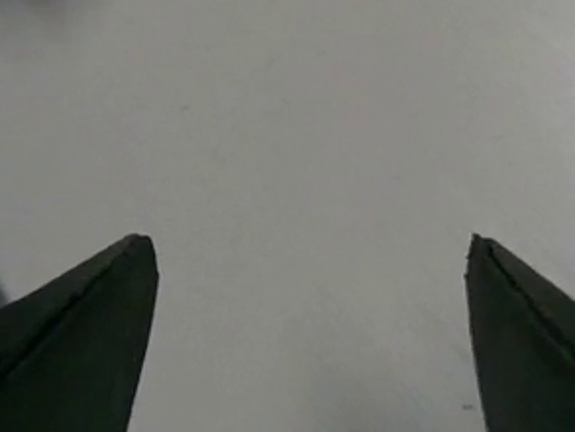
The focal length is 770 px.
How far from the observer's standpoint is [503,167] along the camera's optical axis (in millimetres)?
283

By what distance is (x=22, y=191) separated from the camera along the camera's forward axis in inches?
15.77

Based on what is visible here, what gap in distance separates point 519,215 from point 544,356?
0.181 metres

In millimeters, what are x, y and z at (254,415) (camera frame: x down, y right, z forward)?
(81, -13, 322)

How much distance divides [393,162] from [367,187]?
0.58 inches

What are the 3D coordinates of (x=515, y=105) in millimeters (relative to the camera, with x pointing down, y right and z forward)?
(-42, 86, 283)

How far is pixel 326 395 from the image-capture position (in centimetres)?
30.7

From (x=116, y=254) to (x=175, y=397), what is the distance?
0.214 m

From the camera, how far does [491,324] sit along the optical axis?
0.464 ft

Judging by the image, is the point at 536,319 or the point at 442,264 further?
the point at 442,264

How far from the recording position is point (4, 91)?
0.416 metres

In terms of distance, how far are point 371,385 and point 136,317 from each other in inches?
6.49

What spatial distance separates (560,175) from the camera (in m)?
0.272

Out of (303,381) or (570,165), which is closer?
(570,165)

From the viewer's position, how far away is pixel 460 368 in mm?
283

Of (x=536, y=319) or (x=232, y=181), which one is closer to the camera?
(x=536, y=319)

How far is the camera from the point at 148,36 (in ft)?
1.223

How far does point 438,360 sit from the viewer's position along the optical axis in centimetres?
28.7

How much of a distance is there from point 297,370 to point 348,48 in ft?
0.441

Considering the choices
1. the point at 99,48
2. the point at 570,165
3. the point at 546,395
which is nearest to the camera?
the point at 546,395

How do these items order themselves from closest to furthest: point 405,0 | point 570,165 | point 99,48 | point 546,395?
point 546,395, point 570,165, point 405,0, point 99,48

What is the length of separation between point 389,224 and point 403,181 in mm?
18

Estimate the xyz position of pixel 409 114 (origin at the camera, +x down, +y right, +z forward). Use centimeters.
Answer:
(-4.0, 4.9, 30.3)
